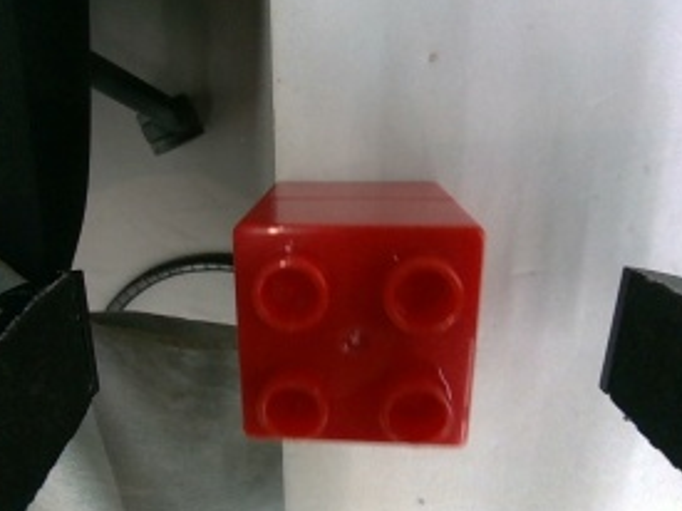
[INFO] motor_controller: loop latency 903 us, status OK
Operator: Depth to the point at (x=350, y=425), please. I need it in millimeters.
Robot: Approx. 74 mm
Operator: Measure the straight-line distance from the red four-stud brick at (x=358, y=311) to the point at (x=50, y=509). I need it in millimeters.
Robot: Approx. 223 mm
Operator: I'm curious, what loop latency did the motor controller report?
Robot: 903 us
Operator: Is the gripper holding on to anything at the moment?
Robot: No, its dark jaws are open with a gap on either side of the red brick.
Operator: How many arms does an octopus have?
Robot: An octopus has eight arms.
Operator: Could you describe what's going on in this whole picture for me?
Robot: A red toy brick with four round studs sits in the middle of the view, between two dark gripper jaws. There is a pale, slightly marked surface on the right. On the left is a more cluttered area with dark shapes, a curved dark strip and some greyish material.
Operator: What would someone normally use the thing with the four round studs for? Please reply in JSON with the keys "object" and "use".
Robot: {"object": "toy building brick", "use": "snapping together with other bricks to build things"}
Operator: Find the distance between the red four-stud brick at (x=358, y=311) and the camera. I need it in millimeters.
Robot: Approx. 70 mm
